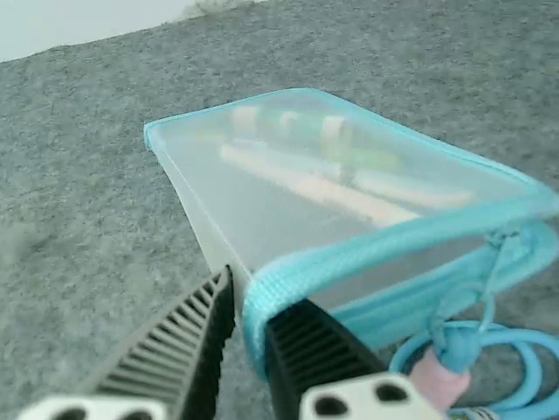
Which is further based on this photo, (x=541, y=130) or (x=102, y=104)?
(x=102, y=104)

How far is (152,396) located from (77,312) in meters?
0.154

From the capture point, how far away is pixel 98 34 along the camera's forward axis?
0.371 metres

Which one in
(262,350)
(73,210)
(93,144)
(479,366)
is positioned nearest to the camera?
(262,350)

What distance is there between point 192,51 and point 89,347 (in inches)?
10.22

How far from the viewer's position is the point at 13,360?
0.637 ft

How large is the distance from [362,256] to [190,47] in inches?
12.09

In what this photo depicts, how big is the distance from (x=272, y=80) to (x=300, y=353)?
0.264m

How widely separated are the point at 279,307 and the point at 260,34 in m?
0.314

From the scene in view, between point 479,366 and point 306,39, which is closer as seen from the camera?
point 479,366

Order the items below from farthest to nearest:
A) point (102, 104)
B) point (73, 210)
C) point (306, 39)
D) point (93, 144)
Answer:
point (306, 39), point (102, 104), point (93, 144), point (73, 210)

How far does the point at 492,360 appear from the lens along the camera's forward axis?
17.6cm

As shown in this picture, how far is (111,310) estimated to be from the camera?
20.6cm

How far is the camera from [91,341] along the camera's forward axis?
197 mm

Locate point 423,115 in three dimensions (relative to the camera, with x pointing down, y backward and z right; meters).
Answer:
(-0.068, -0.280, 0.103)

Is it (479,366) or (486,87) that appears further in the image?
(486,87)

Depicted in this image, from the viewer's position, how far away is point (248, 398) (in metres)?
0.176

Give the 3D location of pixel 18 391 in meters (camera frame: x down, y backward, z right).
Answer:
(0.085, -0.185, -0.122)

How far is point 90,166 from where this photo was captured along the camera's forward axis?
0.273 m

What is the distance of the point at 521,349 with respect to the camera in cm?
17.7

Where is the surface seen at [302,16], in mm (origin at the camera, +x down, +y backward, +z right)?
(-182, -370, 23)

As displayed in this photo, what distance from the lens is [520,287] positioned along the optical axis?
7.72 inches

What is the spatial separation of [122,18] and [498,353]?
393mm
